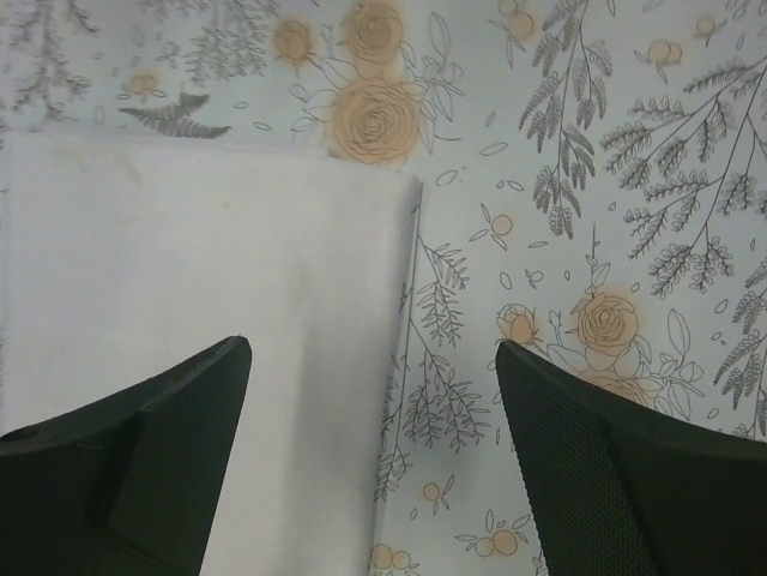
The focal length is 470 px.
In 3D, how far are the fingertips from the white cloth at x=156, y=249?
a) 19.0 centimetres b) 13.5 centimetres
b)
